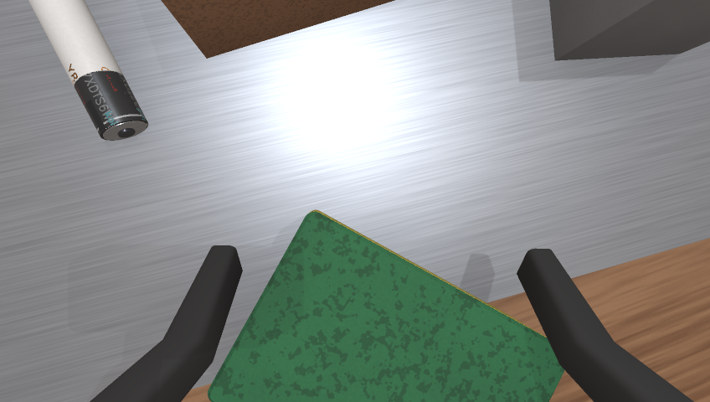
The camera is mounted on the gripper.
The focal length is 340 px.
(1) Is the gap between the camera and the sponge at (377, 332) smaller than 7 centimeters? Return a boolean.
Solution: False
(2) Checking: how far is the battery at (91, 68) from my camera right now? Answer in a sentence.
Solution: Seen from the camera, the battery at (91, 68) lies at a depth of 10.4 centimeters.
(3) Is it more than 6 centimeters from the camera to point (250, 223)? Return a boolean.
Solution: True
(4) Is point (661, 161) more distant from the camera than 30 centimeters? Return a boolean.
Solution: False
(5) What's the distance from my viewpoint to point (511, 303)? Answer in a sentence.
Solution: The camera is separated from point (511, 303) by 13.2 centimeters.
